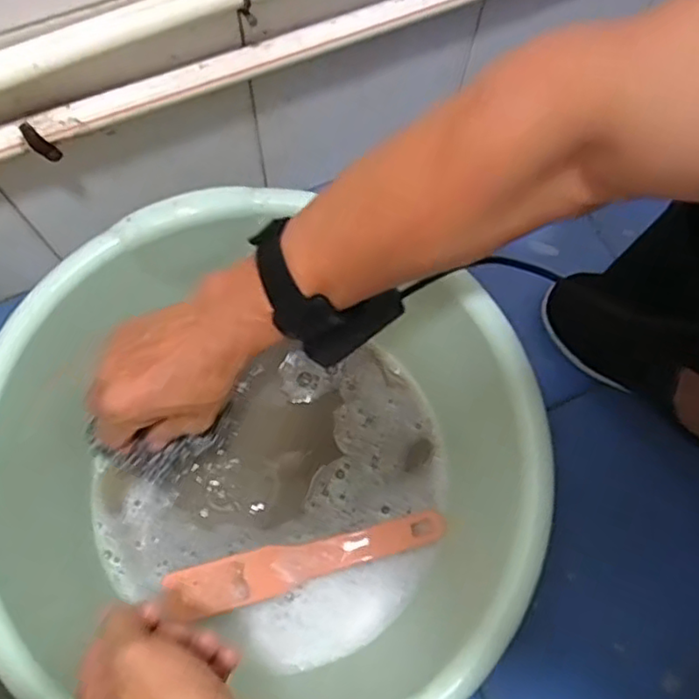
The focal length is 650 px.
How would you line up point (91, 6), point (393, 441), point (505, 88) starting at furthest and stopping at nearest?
1. point (393, 441)
2. point (91, 6)
3. point (505, 88)

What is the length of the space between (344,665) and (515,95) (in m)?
0.43

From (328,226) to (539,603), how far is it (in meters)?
0.39

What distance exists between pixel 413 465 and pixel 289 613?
0.16m

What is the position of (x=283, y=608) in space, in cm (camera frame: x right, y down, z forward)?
(-5.2, 20.4, 51.1)

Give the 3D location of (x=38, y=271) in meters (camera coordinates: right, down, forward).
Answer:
(-0.281, -0.071, 0.586)

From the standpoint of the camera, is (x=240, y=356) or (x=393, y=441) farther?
(x=393, y=441)

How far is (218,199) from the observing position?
464 mm

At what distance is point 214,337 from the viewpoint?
391 mm

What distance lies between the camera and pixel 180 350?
1.309 feet

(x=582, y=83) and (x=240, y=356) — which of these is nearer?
(x=582, y=83)

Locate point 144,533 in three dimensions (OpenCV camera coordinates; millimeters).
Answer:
(-169, 151, 534)

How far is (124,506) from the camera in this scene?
1.767 ft

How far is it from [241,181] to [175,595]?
0.35m

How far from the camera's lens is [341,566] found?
1.723ft

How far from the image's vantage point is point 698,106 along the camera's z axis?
20.1cm

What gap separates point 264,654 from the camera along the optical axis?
0.49m

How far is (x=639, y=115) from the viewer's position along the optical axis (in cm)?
21.9

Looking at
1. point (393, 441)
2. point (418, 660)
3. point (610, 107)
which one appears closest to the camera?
point (610, 107)

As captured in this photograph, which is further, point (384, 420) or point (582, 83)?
point (384, 420)

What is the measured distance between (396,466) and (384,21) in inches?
13.61

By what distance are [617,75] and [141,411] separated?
313 mm

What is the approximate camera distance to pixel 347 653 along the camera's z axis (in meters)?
0.50
